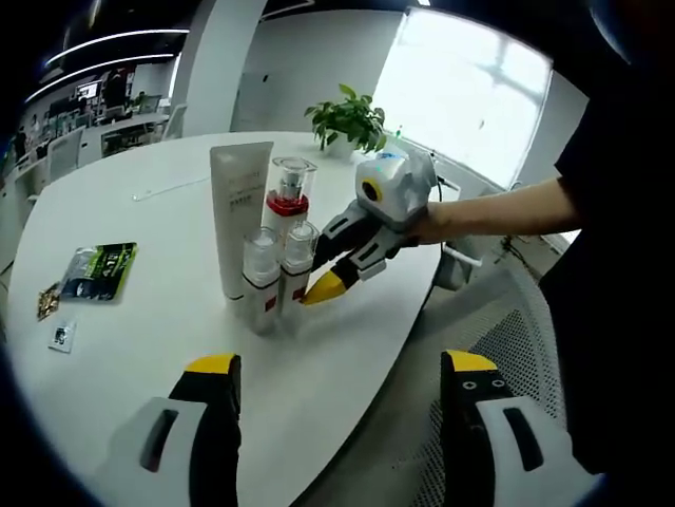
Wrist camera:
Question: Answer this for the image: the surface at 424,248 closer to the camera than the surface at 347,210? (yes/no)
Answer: No

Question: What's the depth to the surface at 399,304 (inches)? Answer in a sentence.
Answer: The surface at 399,304 lies at roughly 13.1 in from the camera.

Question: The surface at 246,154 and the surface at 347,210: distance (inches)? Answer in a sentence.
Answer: The estimated distance from the surface at 347,210 to the surface at 246,154 is 6.1 in.

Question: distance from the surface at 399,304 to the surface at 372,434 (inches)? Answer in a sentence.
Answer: Taking depth into account, the surface at 399,304 and the surface at 372,434 are 7.9 in apart.

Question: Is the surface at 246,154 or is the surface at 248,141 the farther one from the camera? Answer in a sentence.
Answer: From the camera's viewpoint, the farther of the surface at 246,154 and the surface at 248,141 is the surface at 248,141.

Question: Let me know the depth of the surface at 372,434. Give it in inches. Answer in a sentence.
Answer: Judging by eye, the surface at 372,434 is 6.9 in from the camera.

